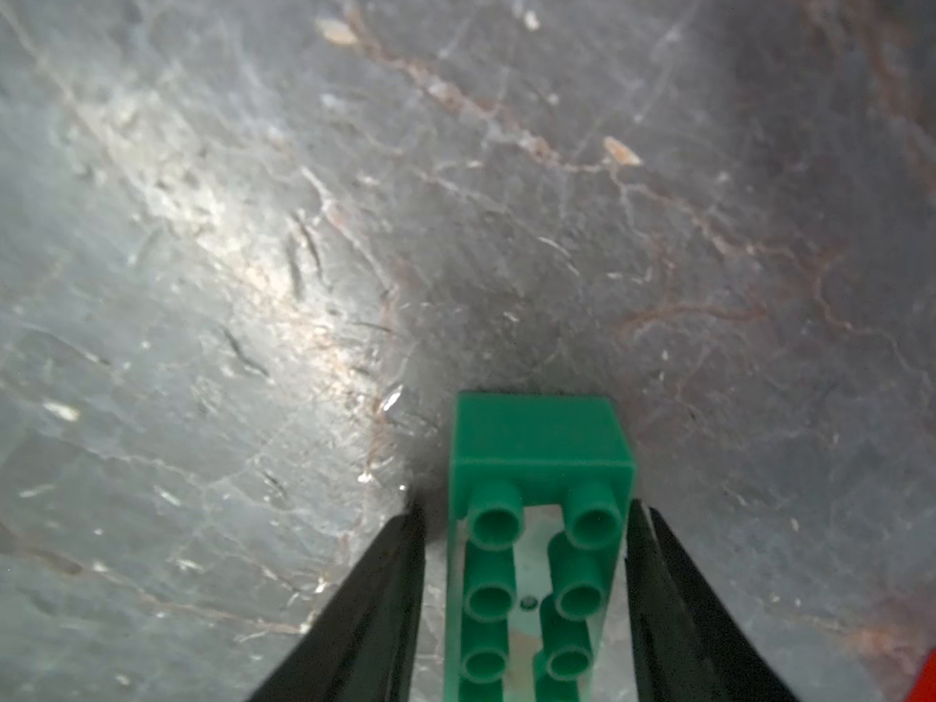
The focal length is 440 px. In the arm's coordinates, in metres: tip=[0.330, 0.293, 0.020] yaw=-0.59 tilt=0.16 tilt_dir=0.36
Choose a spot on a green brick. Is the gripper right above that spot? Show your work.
Green brick: pixel (536, 535)
Spot straight below the gripper: (519, 553)
Gap right in the picture ≈ 0.002 m
Gap up in the picture ≈ 0.016 m
Picture right, in the arm's axes = (cos(yaw), sin(yaw)) = (cos(-0.59), sin(-0.59)) = (0.831, -0.556)
Picture up, in the arm's axes = (-sin(yaw), cos(yaw)) = (0.556, 0.831)
Move = gap right * picture right + gap up * picture up = 0.002 * (0.831, -0.556) + 0.016 * (0.556, 0.831) = (0.011, 0.012) m
New position = tip + move = (0.330, 0.293) + (0.011, 0.012) = (0.341, 0.305) m
Distance to move = sqrt(0.011^2 + 0.012^2) = 0.016 m
Lined up (within 0.02 m)? 0.016 < 0.02, so yes
